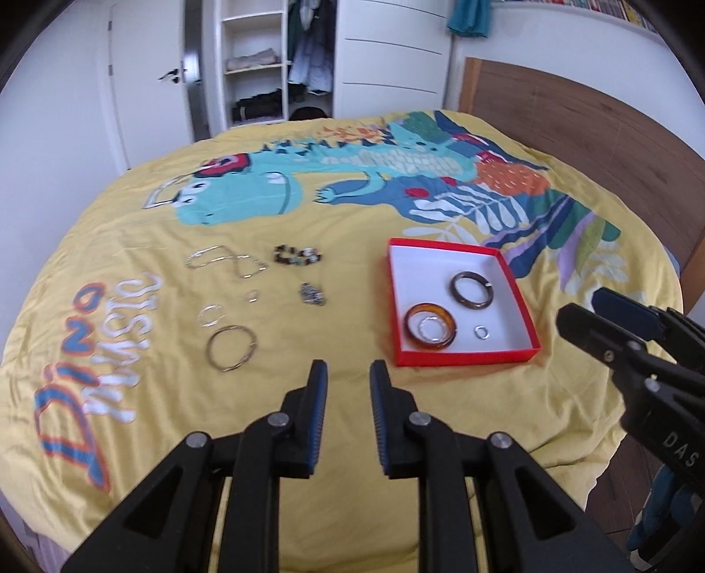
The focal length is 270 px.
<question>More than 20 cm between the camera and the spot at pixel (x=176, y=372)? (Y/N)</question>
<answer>Y</answer>
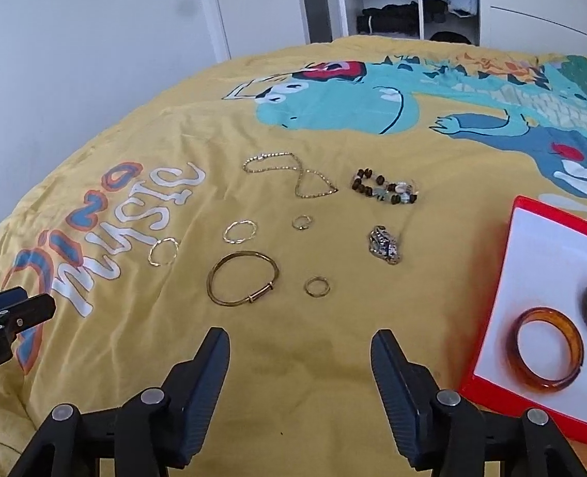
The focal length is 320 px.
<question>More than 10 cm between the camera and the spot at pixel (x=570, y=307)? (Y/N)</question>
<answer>Y</answer>
